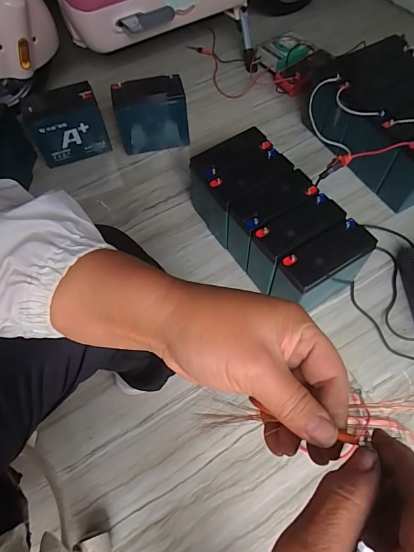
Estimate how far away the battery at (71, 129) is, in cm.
97.4
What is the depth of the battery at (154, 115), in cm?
97.3
